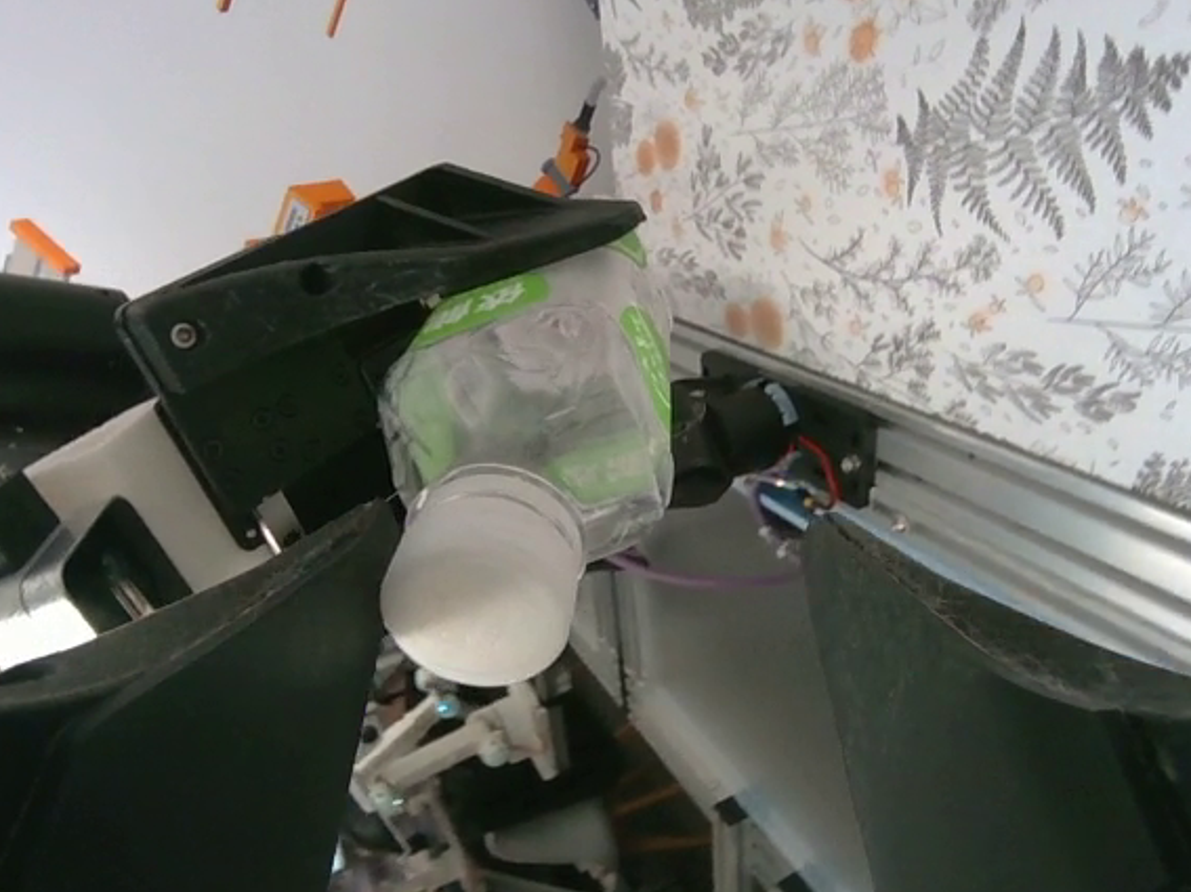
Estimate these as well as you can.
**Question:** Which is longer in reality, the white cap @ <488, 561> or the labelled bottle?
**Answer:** The labelled bottle.

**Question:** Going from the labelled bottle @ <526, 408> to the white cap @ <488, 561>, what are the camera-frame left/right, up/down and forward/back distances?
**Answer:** Left by 2 millimetres, then down by 25 millimetres, then back by 37 millimetres.

